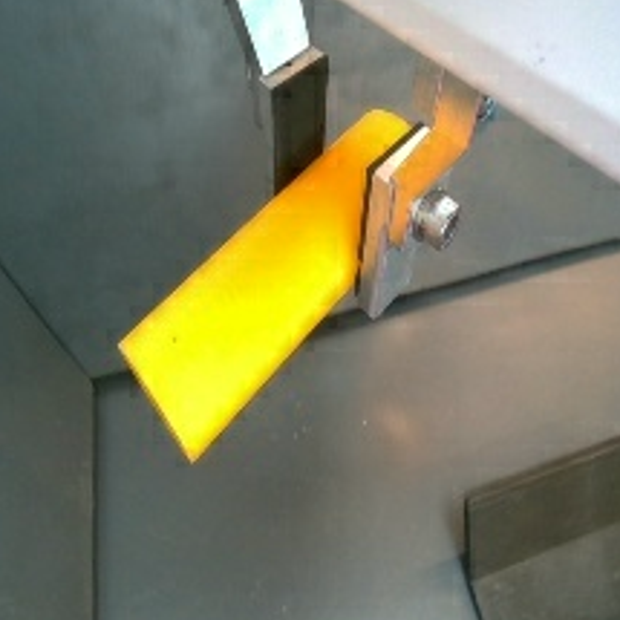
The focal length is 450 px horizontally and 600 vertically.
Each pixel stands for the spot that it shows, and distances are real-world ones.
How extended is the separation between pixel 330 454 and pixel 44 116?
0.757 ft

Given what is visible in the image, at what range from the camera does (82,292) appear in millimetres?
284

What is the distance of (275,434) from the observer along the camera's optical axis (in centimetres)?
29.1

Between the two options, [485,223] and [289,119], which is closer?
[289,119]

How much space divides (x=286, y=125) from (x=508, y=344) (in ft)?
0.801

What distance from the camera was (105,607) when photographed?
0.242m

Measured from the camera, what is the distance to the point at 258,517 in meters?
0.267

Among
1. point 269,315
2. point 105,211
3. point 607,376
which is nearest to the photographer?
point 269,315

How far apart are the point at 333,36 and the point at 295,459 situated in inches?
8.15

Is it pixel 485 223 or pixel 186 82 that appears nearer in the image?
pixel 186 82

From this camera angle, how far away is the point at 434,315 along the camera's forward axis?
335mm

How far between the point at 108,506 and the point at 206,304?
0.627ft

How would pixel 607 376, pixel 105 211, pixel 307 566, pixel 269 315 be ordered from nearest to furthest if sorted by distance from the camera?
pixel 269 315
pixel 307 566
pixel 105 211
pixel 607 376

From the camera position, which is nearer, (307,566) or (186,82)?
(307,566)

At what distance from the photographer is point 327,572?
0.255 metres

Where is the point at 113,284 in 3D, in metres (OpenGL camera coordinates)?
(-0.126, 0.012, -0.288)

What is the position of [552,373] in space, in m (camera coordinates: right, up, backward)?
(0.171, -0.034, -0.317)

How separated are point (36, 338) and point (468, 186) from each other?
30.0 centimetres

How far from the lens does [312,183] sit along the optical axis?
0.145 meters

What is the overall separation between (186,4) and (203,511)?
231 millimetres

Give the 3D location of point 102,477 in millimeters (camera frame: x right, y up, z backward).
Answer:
(-129, -78, -274)

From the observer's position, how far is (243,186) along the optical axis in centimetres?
29.7

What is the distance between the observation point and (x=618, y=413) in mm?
305
